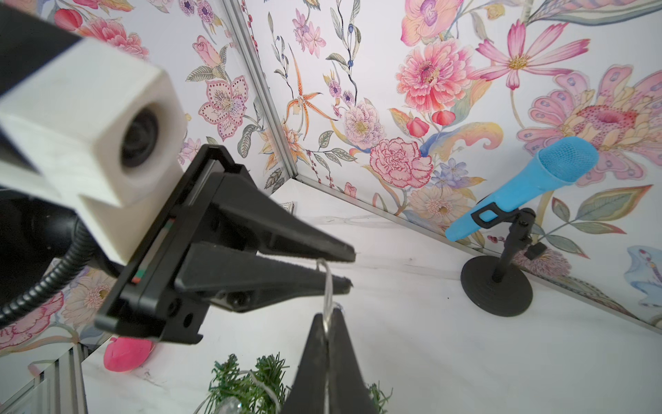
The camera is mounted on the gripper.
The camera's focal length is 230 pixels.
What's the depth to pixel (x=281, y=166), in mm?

The distance from the camera to pixel (x=281, y=166) comes out to 879 millimeters.

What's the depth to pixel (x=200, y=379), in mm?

The distance from the camera to pixel (x=200, y=379) comes out to 461 millimeters.

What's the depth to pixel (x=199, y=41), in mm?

The distance from the camera to pixel (x=199, y=41) comes out to 576 millimeters.

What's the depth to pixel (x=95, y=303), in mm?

The distance from the camera to pixel (x=95, y=303) comes out to 589 millimeters.

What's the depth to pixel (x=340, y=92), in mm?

The distance from the camera to pixel (x=340, y=92) comes out to 529 millimeters.

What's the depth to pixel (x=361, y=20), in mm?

The distance from the camera to pixel (x=361, y=20) comes out to 404 millimeters.

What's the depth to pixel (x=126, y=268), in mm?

Pixel (x=126, y=268) lies at roughly 112 millimeters from the camera.

